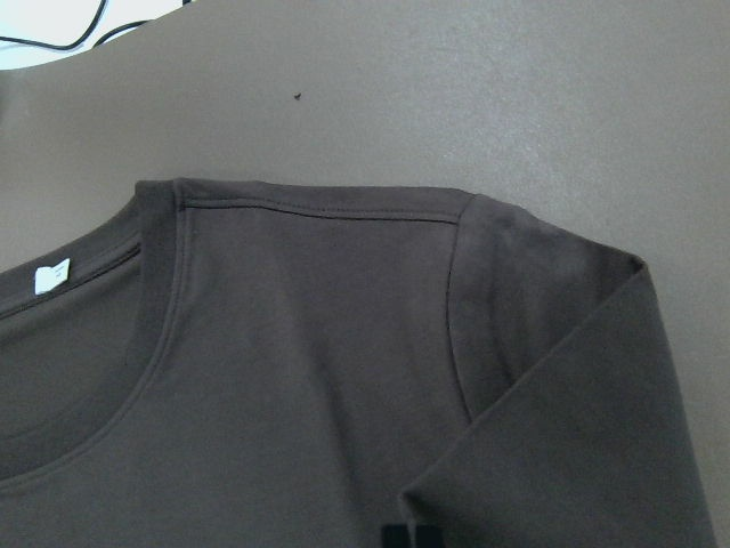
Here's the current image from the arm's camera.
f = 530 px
Input: From where this photo was taken, how far away is pixel (88, 490)? Write numbers in words.
Output: Two hundred twenty millimetres.
Input: How big is the depth gap between pixel (102, 79) and pixel (554, 112)? Write numbers in words.
Output: Fifty-nine millimetres.
Input: Please compare pixel (14, 203) and pixel (494, 422) and say which is nearer to the camera.
Output: Pixel (494, 422).
Input: Pixel (88, 490) to pixel (554, 112), how far? Write numbers in words.
Output: Two hundred forty-nine millimetres.
